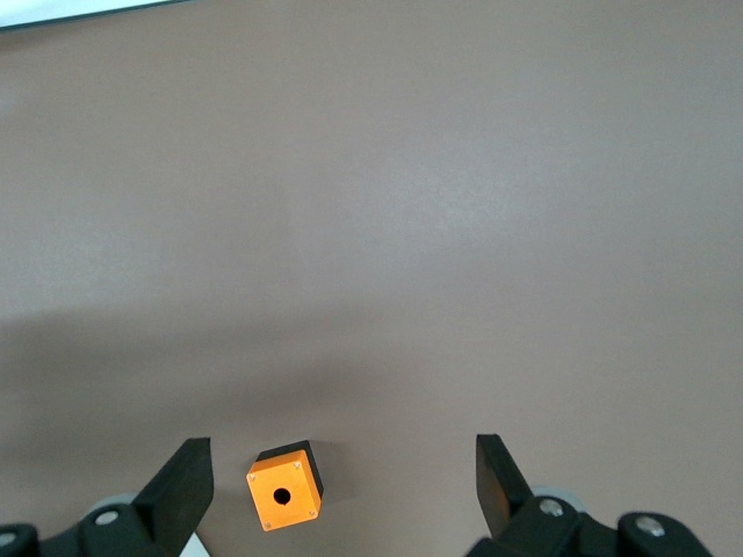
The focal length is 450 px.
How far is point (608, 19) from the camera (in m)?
0.560
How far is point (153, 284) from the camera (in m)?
0.596
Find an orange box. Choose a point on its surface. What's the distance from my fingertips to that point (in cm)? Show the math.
Where the fingertips would meet: pixel (344, 443), depth ≈ 16.4 cm
Orange box: pixel (285, 484), depth ≈ 55.0 cm
Ahead = object depth − fingertip depth = 55.0 − 16.4 = 38.6 cm
Right of the fingertips ≈ -9.9 cm
Down from the fingertips ≈ 19.2 cm
Straight-line distance = √(ahead² + right² + down²) = √(38.6² + (-9.9)² + 19.2²) = 44.2 cm
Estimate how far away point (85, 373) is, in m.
0.606
